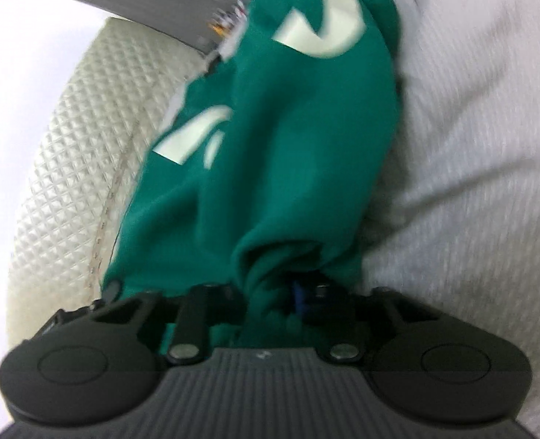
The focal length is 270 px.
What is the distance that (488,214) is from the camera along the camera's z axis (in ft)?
0.29

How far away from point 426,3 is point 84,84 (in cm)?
111.6

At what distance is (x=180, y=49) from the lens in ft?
3.10

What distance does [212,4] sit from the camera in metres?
1.02

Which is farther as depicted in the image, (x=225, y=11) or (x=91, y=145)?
(x=225, y=11)

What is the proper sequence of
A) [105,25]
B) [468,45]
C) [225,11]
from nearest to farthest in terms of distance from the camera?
[468,45], [105,25], [225,11]

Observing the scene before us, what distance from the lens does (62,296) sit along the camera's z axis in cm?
79.1

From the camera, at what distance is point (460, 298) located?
0.09 meters

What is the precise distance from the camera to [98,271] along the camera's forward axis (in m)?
0.86

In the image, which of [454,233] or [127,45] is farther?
[127,45]

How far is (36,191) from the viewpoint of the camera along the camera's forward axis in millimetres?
734

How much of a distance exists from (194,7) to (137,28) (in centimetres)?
32.8

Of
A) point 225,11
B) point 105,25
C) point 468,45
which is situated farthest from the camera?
point 225,11

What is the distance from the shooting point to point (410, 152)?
0.12 metres

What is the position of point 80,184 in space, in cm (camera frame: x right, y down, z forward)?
(-69.7, -12.3, 81.4)

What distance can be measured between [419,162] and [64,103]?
1.14 metres

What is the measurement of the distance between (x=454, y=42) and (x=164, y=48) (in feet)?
3.80

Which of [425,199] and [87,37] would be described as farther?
[87,37]

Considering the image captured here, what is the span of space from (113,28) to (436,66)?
1238mm

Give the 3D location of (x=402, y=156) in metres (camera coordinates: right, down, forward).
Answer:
(0.070, -0.033, 0.128)

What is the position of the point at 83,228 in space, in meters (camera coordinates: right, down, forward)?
(-0.691, 0.039, 0.830)

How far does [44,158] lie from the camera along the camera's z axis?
2.418 feet

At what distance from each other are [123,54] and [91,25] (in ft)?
1.10
